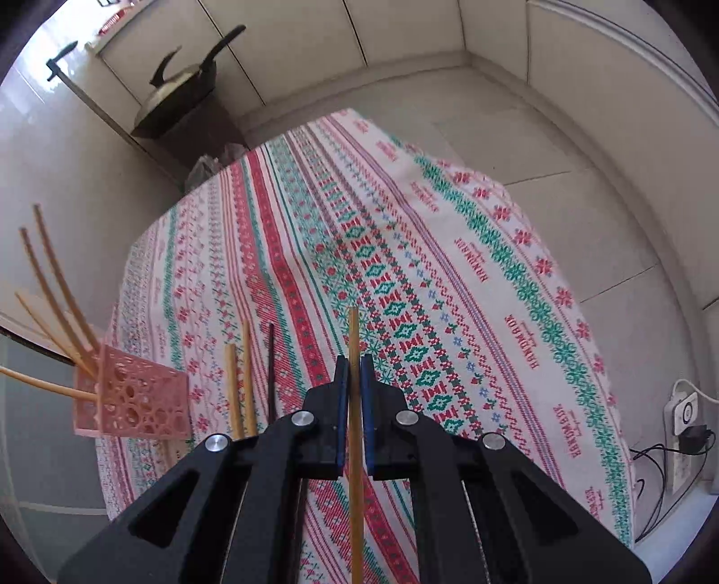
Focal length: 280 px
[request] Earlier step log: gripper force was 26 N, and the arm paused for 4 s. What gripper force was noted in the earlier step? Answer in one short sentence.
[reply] The gripper force was 26 N.
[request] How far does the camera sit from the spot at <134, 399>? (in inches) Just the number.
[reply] 6.1
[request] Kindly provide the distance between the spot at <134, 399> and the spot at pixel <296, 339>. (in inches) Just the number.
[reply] 5.8
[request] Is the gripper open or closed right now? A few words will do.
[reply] Closed, around a thin stick
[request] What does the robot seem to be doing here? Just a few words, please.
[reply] Picking up and sorting sticks
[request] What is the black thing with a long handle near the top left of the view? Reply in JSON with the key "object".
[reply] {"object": "frying pan"}
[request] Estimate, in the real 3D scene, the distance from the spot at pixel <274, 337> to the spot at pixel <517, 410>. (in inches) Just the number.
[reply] 7.3
